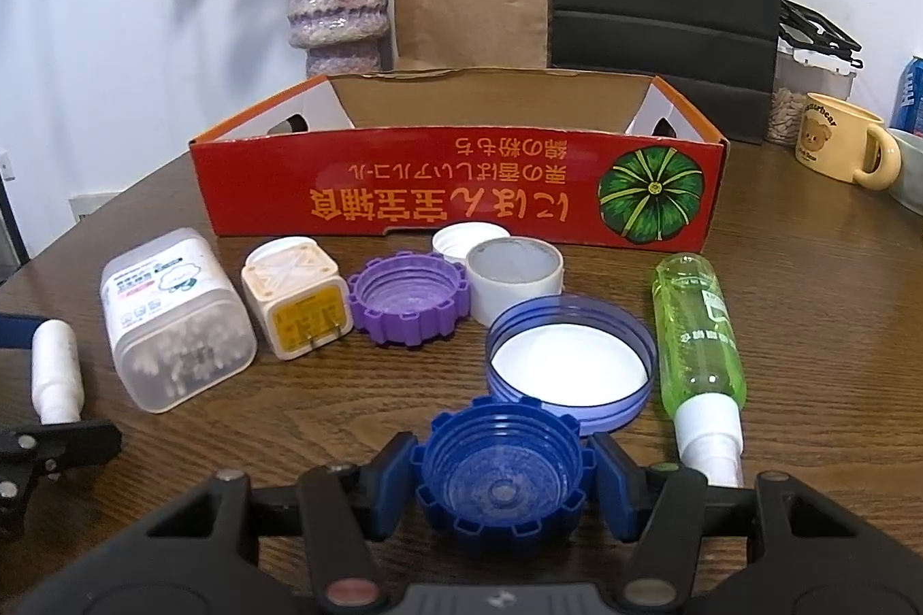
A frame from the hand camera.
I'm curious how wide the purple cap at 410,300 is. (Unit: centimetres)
5.2 cm
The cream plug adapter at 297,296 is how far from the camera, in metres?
0.199 m
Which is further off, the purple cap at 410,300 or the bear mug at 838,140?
the bear mug
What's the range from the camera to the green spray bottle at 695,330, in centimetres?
18.2 cm
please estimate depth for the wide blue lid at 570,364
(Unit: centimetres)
20.7 cm
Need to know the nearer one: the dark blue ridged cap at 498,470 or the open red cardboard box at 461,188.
the dark blue ridged cap
